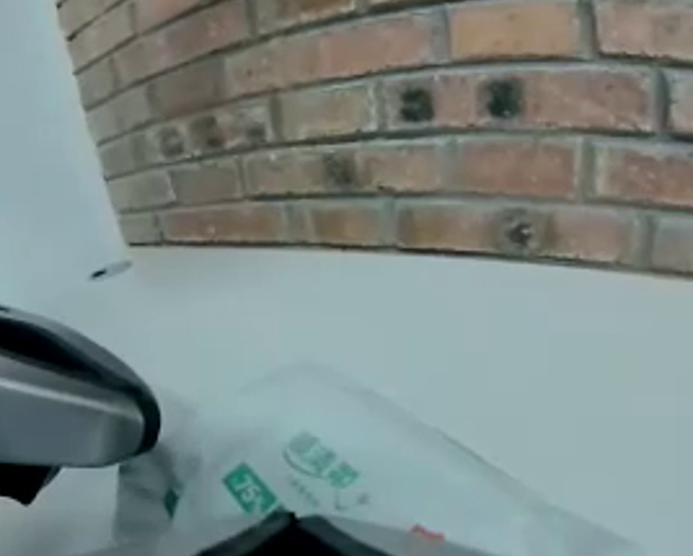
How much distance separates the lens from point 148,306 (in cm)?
40.4

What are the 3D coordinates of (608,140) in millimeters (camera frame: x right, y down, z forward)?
(226, -120, 309)

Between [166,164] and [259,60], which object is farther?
[166,164]

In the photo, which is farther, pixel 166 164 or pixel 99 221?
pixel 99 221

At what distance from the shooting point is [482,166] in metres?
0.362

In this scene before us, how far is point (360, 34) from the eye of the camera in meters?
0.352

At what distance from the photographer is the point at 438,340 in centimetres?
29.9

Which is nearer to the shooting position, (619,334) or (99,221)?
(619,334)

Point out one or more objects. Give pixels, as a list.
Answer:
- pack [363,461]

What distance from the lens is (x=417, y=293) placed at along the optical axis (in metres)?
0.361

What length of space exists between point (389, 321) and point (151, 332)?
0.760 feet

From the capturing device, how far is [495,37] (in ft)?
1.022

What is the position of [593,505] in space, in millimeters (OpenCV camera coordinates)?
(127, 109, 164)

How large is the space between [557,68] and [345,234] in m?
0.265

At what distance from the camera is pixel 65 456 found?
96 mm

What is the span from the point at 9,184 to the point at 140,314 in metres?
0.334

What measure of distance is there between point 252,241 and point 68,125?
0.373 metres

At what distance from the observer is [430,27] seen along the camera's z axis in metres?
0.328
